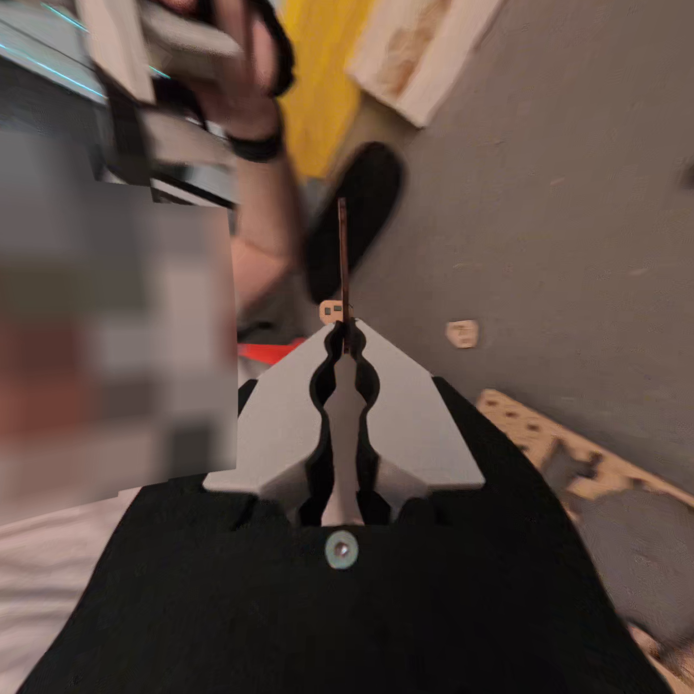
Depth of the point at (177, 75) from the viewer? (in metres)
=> The point at (177, 75) sits about 0.175 m away.
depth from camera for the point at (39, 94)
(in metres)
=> 0.925 m from the camera.
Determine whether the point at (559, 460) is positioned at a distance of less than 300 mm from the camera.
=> yes
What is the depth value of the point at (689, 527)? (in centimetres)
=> About 10.4 cm from the camera.
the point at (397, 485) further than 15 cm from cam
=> no
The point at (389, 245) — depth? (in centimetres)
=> 28.0 cm, roughly.
